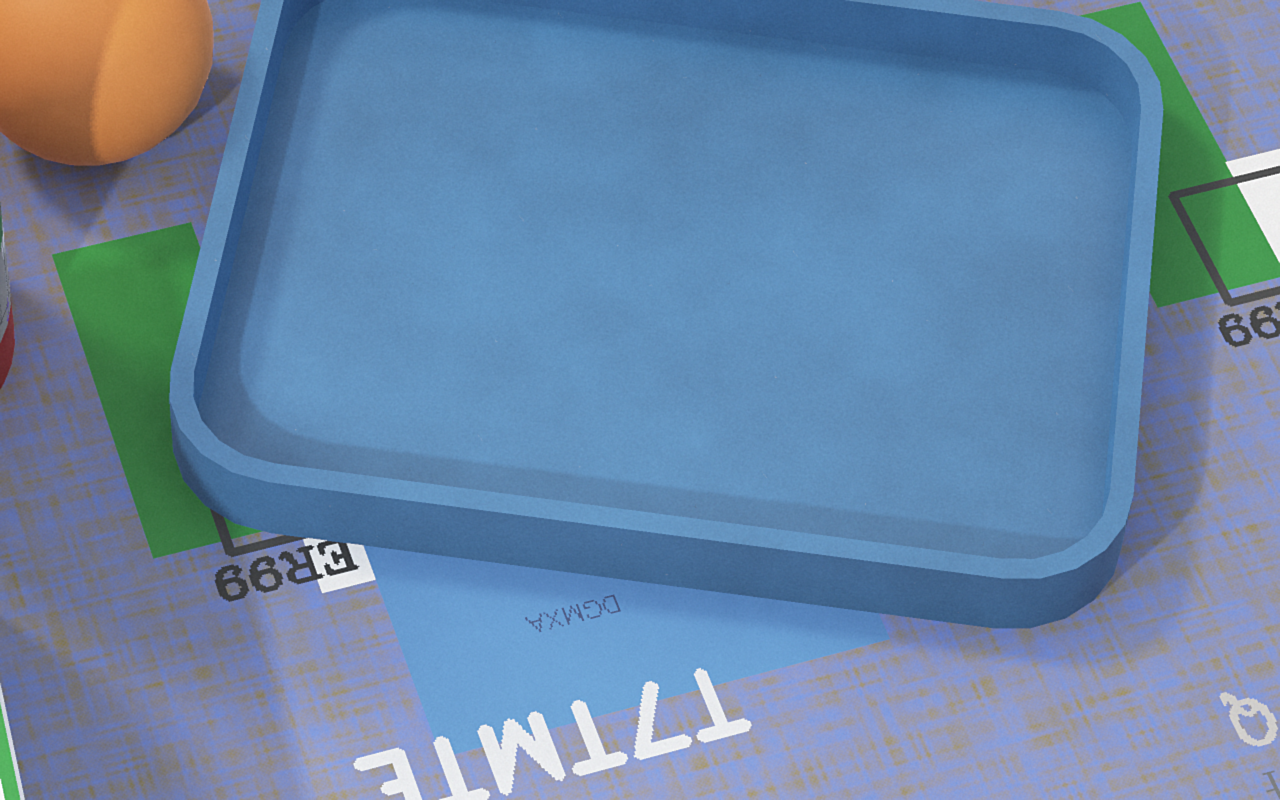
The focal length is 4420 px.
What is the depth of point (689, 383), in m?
1.03
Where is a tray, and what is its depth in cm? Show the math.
Position in the image: (686, 294)
Endpoints: (208, 217), (1145, 334)
Apparent span = sqrt((1145 - 208)^2 + (334 - 217)^2) = 944 px
Physical span ≈ 22.0 cm
Depth = focal length * physical span / apparent span = 4420 * 22.0 / 944 = 103.0 cm
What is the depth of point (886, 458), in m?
1.02
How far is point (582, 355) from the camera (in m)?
1.03
